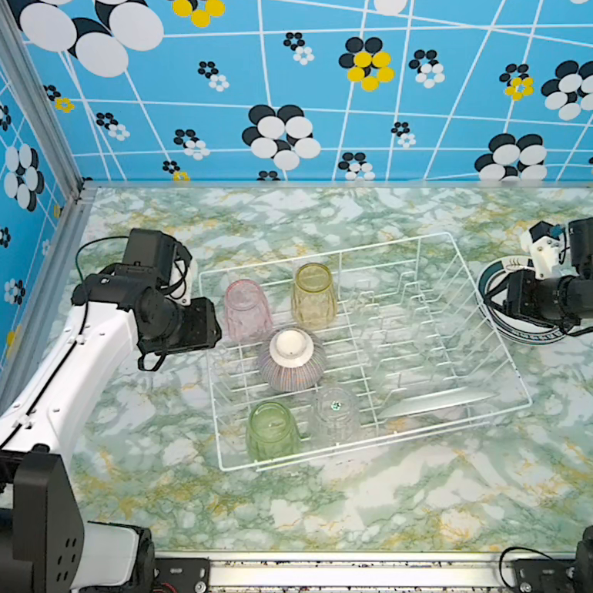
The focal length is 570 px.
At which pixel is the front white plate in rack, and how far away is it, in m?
(434, 402), 0.762 m
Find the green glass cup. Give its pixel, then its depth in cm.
(271, 428), 78.7 cm
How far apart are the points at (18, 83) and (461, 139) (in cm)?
86.6
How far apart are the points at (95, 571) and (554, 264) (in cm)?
67.6
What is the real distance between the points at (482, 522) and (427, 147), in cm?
71.4
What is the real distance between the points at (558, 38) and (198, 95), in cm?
66.7
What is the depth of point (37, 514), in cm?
41.0
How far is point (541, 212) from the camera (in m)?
1.180
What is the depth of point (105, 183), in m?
1.256
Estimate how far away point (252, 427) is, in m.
0.782
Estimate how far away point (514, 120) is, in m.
1.137
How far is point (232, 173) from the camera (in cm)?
124.3
